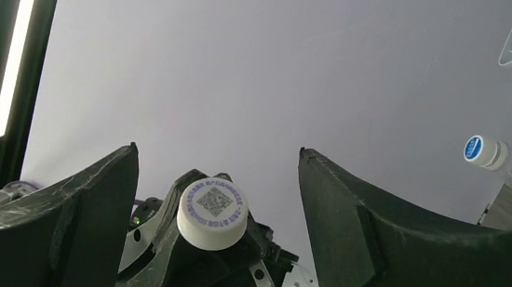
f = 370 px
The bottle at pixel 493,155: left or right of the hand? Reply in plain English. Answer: The bottle at pixel 493,155 lies to the gripper's right.
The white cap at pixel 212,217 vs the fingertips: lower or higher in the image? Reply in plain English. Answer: The white cap at pixel 212,217 is lower in the image.
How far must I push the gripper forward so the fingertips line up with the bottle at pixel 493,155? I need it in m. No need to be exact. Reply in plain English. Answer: The axial distance from the jaws to the bottle at pixel 493,155 is 0.12 meters.
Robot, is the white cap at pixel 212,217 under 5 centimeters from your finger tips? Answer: Yes.
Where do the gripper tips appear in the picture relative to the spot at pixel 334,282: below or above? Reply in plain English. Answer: In the picture, the gripper tips are above the spot at pixel 334,282.
